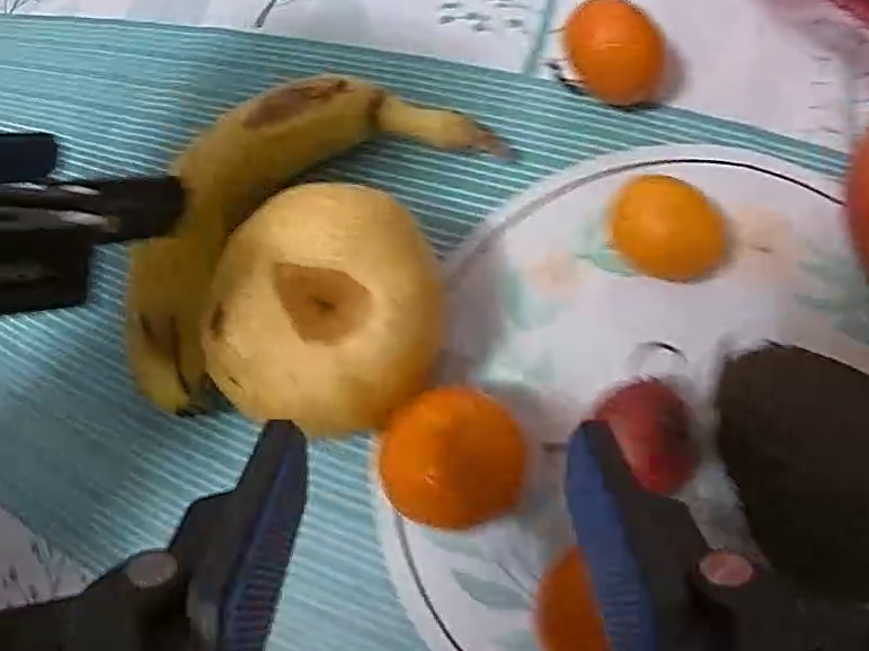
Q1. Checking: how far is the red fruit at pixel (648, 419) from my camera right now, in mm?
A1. That's 169mm.

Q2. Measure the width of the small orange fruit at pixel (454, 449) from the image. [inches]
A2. It's about 1.5in across.

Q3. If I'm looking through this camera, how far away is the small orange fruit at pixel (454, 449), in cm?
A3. Maybe 17.1cm.

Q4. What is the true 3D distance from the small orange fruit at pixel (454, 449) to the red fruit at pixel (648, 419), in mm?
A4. Looks like 51mm.

